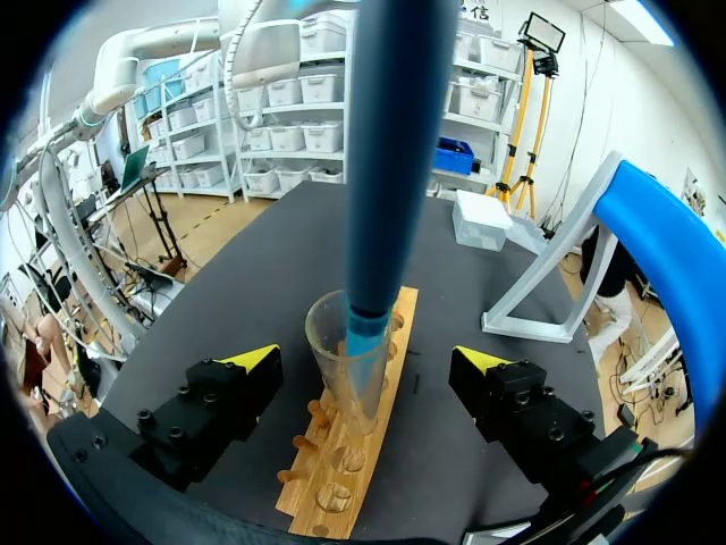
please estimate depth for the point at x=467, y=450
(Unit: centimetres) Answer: That's 17.3 cm.
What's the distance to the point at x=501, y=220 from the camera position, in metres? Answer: I'd estimate 0.402 m.
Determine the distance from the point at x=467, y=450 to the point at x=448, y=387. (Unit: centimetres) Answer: That's roughly 7.9 cm.
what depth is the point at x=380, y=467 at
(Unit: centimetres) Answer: Looks like 16.5 cm.
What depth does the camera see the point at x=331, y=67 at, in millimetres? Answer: It's roughly 1603 mm from the lens.
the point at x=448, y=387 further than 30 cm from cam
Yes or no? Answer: no
